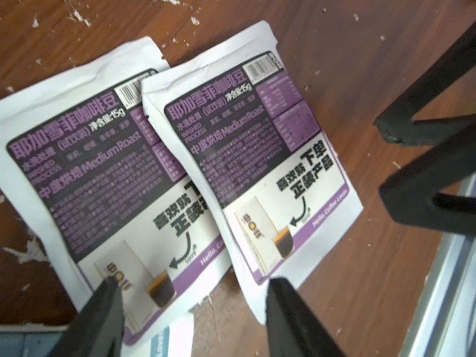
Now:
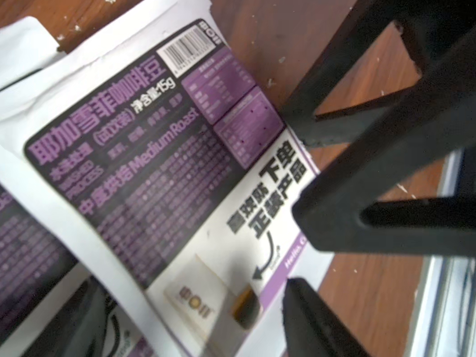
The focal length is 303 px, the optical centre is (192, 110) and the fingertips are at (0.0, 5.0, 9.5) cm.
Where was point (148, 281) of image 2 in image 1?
[225, 203]
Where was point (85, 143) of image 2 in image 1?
[197, 112]
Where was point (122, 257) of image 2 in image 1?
[212, 185]
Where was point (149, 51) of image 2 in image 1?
[238, 65]
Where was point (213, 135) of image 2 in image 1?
[272, 125]
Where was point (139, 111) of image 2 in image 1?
[229, 100]
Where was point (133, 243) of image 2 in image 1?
[219, 177]
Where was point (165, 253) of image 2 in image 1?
[237, 189]
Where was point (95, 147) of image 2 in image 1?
[203, 116]
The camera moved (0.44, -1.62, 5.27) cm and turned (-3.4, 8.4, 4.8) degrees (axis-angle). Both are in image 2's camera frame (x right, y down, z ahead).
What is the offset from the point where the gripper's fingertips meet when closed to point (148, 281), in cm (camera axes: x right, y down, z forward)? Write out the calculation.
Same point in image 1: (225, 203)
Lens distortion: small
Corrected for the turn = (225, 203) rotated by (3.4, -8.4, -4.8) degrees = (187, 182)
Disparity in y = 182 − 281 = -99 px
Pixels from centre = 182 − 110 = 72 px
Depth = (focal length × move down − pixels from centre × move ahead) / disparity = (303 × (-1.62) − 72 × 5.27) / (-99) = (-490.86 − 379.44) / (-99) = -870.3 / (-99) = 8.8 cm
Right of the camera ≈ -1.3 cm
Down from the camera ≈ 4.6 cm
Offset = (right, down, depth) − fingertips = (-1.3, 4.6, 8.8) − (0.0, 5.0, 9.5) = (-1.3, -0.4, -0.7) cm
Between the fingers? yes
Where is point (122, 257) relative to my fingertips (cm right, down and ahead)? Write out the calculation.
Same point in image 1: (212, 185)
Lens distortion: small
Corrected for the turn = (212, 185) rotated by (3.4, -8.4, -4.8) degrees = (173, 166)
Disparity in y = 166 − 257 = -91 px
Pixels from centre = 166 − 110 = 56 px
Depth = (focal length × move down − pixels from centre × move ahead) / disparity = (303 × (-1.62) − 56 × 5.27) / (-91) = (-490.86 − 295.12) / (-91) = -785.98 / (-91) = 8.6 cm
Right of the camera ≈ -2.0 cm
Down from the camera ≈ 3.9 cm
Offset = (right, down, depth) − fingertips = (-2.0, 3.9, 8.6) − (0.0, 5.0, 9.5) = (-2.0, -1.1, -0.9) cm
Between the fingers? maybe
